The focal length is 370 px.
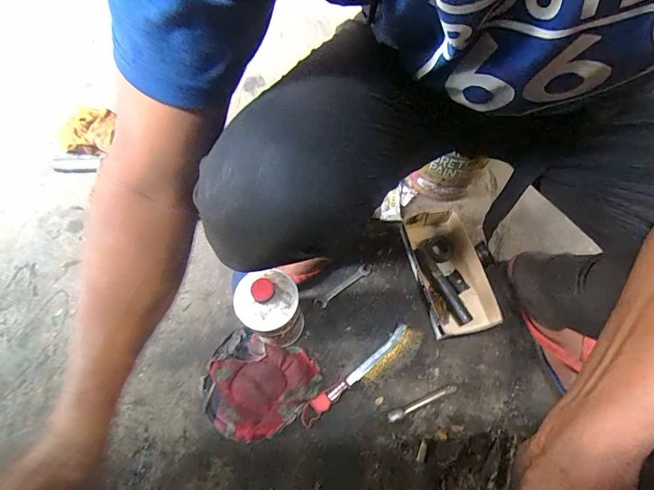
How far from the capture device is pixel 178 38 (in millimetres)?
223

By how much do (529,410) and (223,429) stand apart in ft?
1.638

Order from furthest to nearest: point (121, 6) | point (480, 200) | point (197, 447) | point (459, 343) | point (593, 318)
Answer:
point (480, 200)
point (459, 343)
point (197, 447)
point (593, 318)
point (121, 6)

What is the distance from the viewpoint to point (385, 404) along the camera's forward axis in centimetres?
60.5

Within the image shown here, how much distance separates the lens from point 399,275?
0.694 m

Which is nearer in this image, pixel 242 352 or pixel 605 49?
pixel 605 49

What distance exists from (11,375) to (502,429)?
0.823 metres

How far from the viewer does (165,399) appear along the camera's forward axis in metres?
0.604

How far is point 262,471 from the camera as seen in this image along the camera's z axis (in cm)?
56.4

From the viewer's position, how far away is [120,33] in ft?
0.775

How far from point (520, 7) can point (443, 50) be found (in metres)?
0.050

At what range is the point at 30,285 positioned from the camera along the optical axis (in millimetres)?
683

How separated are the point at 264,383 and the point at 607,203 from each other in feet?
1.730

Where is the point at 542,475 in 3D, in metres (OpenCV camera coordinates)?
(0.117, 0.125, 0.198)

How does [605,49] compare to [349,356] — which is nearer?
[605,49]

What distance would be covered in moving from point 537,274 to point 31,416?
0.839 metres

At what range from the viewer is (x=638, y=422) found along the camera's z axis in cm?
18.8

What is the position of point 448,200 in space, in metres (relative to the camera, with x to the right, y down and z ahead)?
(0.248, -0.091, 0.748)

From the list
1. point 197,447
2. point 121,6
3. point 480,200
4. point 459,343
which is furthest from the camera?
point 480,200

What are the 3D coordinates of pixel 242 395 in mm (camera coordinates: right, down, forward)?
(-138, 244, 594)

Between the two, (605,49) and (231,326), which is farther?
(231,326)

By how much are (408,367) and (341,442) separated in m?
0.162

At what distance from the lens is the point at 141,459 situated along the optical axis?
0.573 metres
